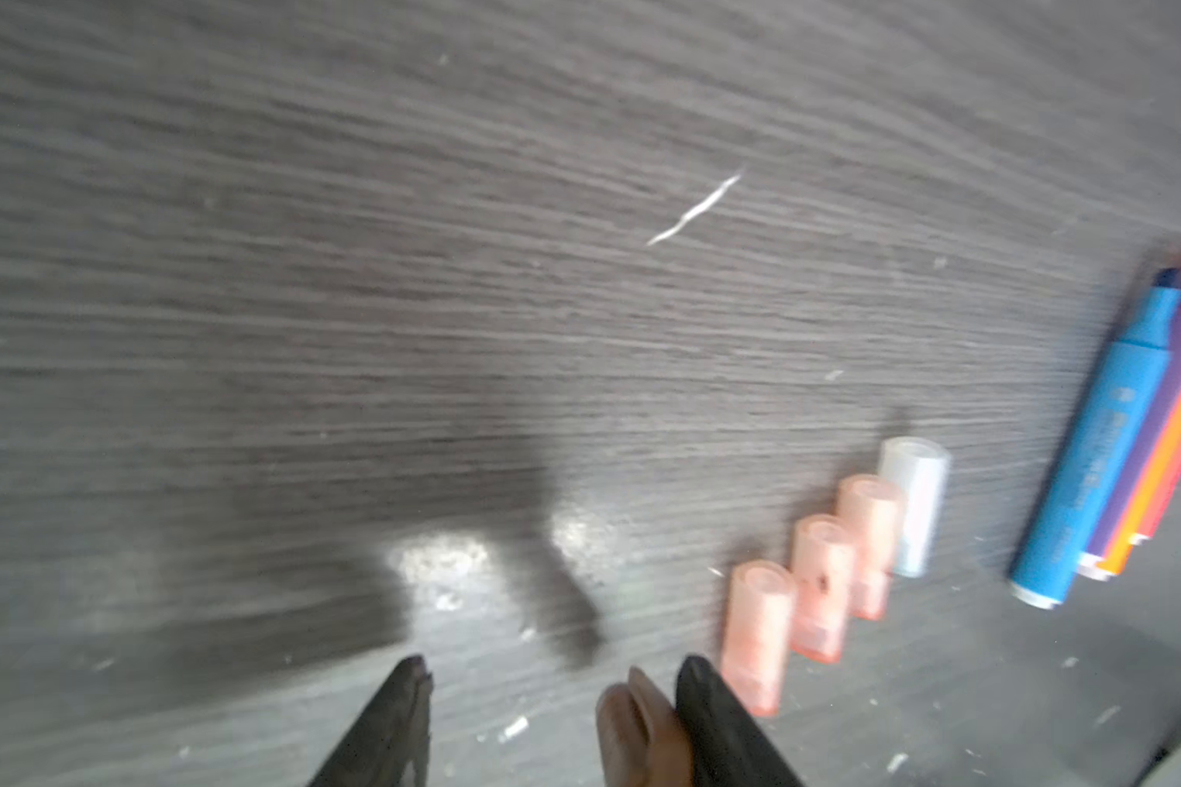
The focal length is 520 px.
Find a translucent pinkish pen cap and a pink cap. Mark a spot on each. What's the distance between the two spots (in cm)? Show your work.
Translucent pinkish pen cap: pixel (868, 503), depth ≈ 14.0 cm
Pink cap: pixel (759, 606), depth ≈ 13.3 cm
Gap in the image plane ≈ 4.0 cm
Depth gap = 14.0 - 13.3 = 0.7 cm
Distance = √(gap in the image plane² + depth gap²) = √(4.0² + 0.7²) = 4.1 cm
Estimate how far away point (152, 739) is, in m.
0.09
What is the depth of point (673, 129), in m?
0.10
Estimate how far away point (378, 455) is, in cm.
9.2
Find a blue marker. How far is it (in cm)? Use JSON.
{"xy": [1131, 371], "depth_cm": 18.3}
